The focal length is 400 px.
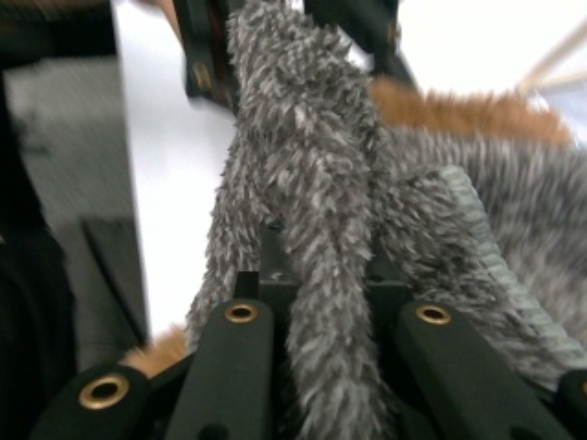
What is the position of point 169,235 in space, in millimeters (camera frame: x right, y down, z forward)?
(-79, 10, 250)

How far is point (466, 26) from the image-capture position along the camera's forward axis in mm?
379

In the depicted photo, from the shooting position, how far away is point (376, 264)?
0.282 ft

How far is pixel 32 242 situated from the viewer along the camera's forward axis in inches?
14.33

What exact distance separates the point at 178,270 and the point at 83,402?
18.8cm

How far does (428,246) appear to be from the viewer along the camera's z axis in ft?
0.334

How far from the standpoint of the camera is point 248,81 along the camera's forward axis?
0.106 metres

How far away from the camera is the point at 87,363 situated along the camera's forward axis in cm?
28.2

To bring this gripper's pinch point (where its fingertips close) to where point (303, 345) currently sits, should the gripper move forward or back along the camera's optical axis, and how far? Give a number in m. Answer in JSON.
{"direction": "back", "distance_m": 0.042}

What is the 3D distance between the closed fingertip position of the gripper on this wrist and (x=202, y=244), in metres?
0.147

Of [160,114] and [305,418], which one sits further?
[160,114]

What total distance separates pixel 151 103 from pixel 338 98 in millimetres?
263

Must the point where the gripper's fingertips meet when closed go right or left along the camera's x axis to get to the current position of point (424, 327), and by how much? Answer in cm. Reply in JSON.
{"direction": "right", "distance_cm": 1.9}

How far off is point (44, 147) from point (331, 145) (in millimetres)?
1418

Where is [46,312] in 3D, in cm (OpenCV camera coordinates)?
(-19.4, 7.3, 30.0)

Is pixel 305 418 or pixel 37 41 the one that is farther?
pixel 37 41

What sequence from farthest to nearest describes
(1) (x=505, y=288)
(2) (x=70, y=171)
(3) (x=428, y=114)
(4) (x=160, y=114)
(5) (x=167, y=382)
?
(2) (x=70, y=171) > (4) (x=160, y=114) > (3) (x=428, y=114) > (1) (x=505, y=288) > (5) (x=167, y=382)

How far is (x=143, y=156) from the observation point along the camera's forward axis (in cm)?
28.8

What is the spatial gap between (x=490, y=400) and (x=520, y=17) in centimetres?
43.9

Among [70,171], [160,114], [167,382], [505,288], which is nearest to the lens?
[167,382]

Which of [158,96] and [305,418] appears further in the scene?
[158,96]

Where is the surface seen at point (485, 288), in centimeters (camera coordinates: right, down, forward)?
(4.6, 1.6, 9.8)

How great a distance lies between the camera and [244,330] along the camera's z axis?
6.7cm

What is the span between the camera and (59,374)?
27.3cm

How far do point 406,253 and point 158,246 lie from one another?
18.3cm

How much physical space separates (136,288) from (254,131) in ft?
0.944

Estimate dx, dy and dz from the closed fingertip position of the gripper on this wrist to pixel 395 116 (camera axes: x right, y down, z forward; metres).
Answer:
(0.039, -0.051, 0.053)
